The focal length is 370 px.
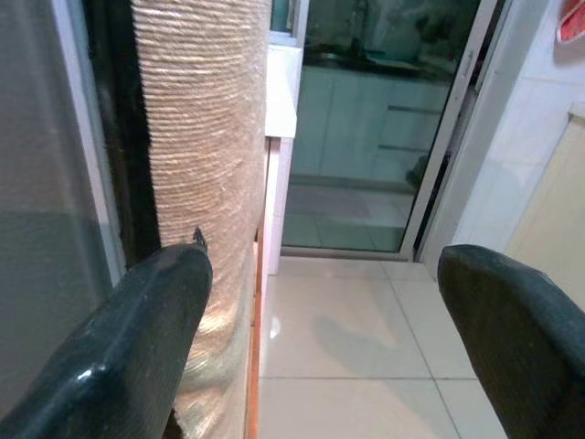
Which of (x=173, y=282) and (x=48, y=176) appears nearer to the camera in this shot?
(x=173, y=282)

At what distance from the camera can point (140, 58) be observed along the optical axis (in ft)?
0.28

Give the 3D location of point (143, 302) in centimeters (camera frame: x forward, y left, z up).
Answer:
(6.7, 2.7, -1.5)

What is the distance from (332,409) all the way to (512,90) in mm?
1009

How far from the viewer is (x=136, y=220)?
0.11 m

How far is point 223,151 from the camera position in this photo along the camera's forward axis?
11.3 cm

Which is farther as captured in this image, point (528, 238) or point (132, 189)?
point (528, 238)

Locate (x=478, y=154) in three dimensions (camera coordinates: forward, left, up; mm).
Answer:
(1172, -586, 210)

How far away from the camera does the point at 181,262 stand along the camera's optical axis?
0.08m

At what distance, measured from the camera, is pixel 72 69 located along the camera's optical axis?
8.9 centimetres

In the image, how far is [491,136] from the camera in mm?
1121

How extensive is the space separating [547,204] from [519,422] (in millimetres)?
1330

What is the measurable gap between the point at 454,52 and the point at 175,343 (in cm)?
128.9

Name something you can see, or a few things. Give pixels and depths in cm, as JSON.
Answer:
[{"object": "beige woven cover", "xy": [200, 137], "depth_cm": 10.4}]

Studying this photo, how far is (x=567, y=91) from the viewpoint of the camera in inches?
41.45

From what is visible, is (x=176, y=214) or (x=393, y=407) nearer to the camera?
(x=176, y=214)

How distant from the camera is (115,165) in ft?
0.33

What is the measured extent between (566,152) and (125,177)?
1.33 meters
